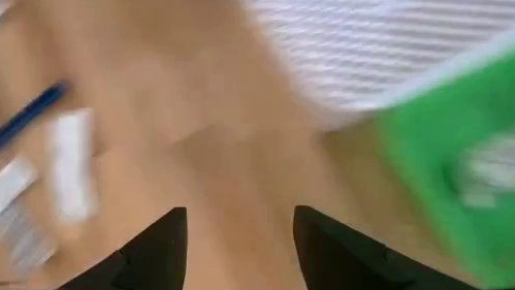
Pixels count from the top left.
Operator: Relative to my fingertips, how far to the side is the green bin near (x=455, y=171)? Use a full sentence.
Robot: The arm's lateral step to align the jaws with the green bin near (x=455, y=171) is 0.142 m right.
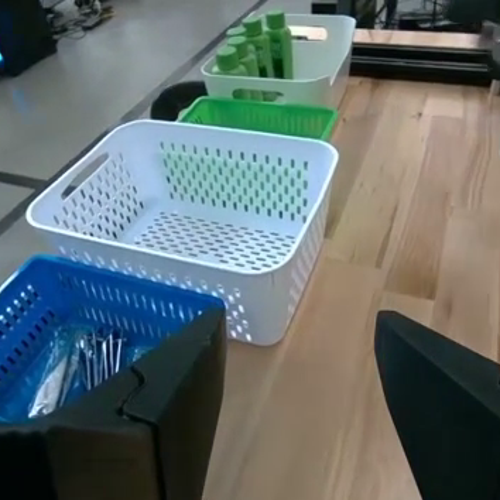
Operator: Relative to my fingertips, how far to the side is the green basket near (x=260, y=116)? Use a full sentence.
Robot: The arm's lateral step to align the jaws with the green basket near (x=260, y=116) is 0.015 m left.
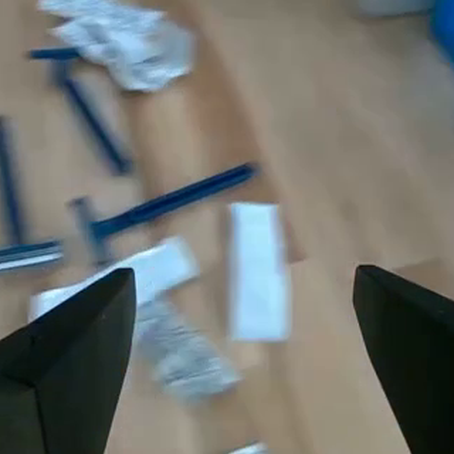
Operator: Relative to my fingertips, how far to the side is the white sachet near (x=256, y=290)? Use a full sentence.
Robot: The arm's lateral step to align the jaws with the white sachet near (x=256, y=290) is 0.015 m right.
